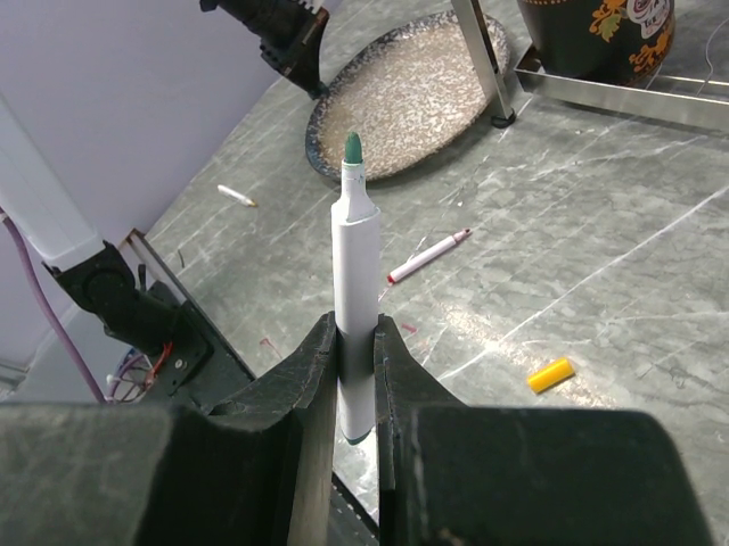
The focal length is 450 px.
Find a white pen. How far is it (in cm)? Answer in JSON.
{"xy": [416, 262], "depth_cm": 41.2}
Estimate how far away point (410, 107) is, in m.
0.530
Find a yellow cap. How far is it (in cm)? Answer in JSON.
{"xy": [558, 370], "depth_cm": 29.9}
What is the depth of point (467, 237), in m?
0.404
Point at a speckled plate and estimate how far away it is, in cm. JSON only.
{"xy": [408, 93], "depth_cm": 54.5}
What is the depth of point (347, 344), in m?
0.132
